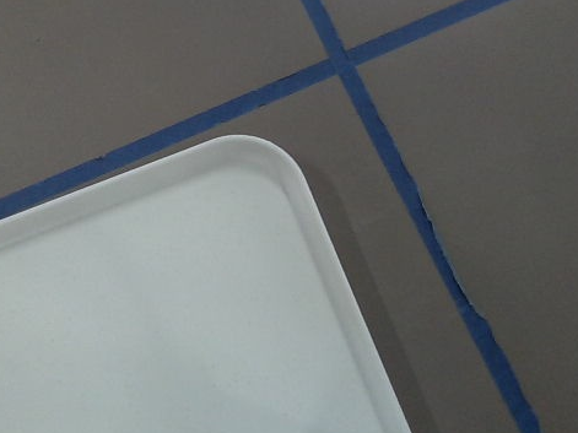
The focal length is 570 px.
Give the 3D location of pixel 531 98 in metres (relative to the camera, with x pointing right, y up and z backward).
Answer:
(0.122, 0.059, -0.287)

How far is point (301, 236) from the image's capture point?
0.278 meters

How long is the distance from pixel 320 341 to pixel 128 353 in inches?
3.59

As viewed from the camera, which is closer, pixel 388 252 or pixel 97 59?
pixel 388 252

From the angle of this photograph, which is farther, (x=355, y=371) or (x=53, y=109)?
(x=53, y=109)

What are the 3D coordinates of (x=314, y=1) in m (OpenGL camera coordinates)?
(0.014, 0.114, -0.300)

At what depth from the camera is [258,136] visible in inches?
11.36

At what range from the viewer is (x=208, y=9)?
30.2cm

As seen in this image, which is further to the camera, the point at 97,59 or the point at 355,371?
the point at 97,59

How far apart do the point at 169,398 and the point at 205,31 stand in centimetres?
18.6

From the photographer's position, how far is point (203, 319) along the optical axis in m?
0.273

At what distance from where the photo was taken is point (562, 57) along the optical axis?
0.290m

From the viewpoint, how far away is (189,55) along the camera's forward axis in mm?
297

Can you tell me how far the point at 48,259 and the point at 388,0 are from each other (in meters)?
0.219

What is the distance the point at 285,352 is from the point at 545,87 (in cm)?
18.5

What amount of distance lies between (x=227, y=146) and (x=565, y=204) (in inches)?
6.53

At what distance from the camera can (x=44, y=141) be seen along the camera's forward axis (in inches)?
11.50

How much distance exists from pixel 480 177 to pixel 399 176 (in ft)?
0.129

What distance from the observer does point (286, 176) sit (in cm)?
27.8

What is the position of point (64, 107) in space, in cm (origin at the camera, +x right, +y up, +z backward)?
(-11.7, 5.7, -29.5)

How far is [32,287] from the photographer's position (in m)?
0.278
